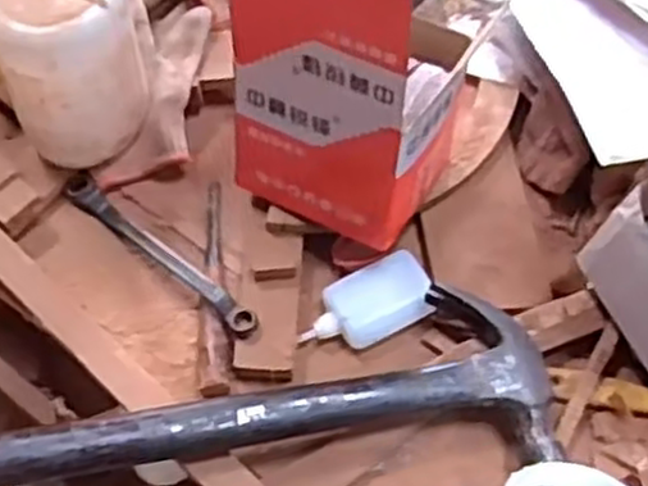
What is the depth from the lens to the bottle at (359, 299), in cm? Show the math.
Edge pixels: (299, 341), (429, 276)
Real size parallel to the image plane: about 10.1 cm
Size in pixels = sqrt((429 - 299)^2 + (341 - 276)^2) = 145 px
Focal length: about 920 px
Distance from the camera = focal length * real size / size in pixels = 920 * 10.1 / 145 = 64.1 cm
